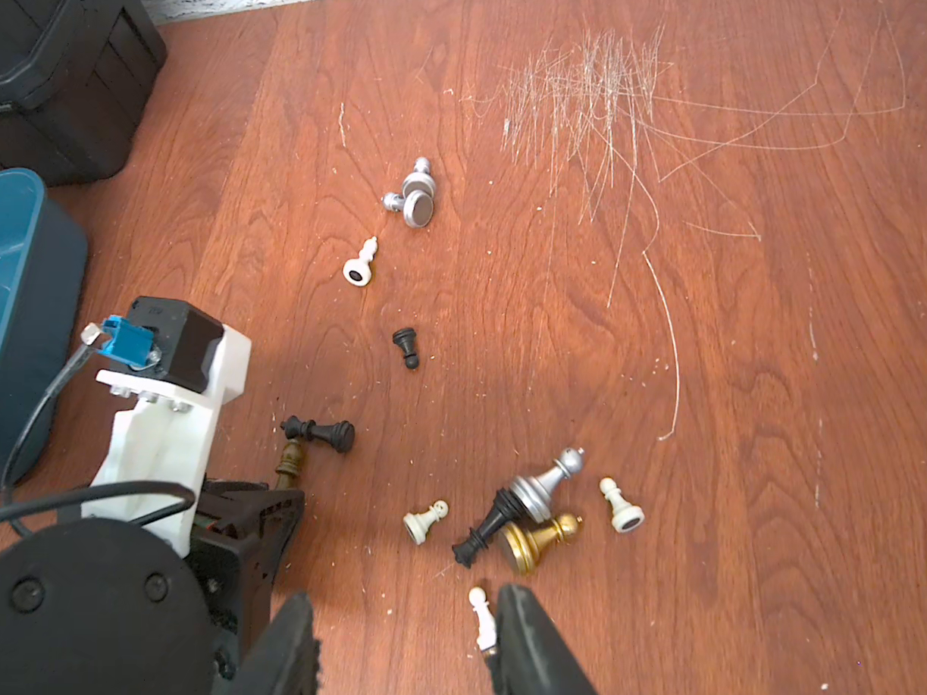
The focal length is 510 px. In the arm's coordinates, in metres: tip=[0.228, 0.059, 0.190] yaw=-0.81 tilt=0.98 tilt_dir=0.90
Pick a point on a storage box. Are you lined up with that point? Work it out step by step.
Storage box: pixel (61, 292)
Spot straight below the gripper: (488, 630)
Offset right in the picture ≈ -0.315 m
Offset up in the picture ≈ 0.210 m
Picture right, in the arm's axes = (cos(yaw), sin(yaw)) = (cos(-0.81), sin(-0.81)) = (0.689, -0.724)
Picture up, in the arm's axes = (-sin(yaw), cos(yaw)) = (0.724, 0.689)
Move = offset right · picture right + offset up · picture up = -0.315 · (0.689, -0.724) + 0.210 · (0.724, 0.689) = (-0.065, 0.373) m
New position = tip + move = (0.228, 0.059) + (-0.065, 0.373) = (0.163, 0.432) m
Distance to move = √((-0.065)² + 0.373²) = 0.379 m
Lined up (within 0.02 m)? 0.379 ≥ 0.02, so no
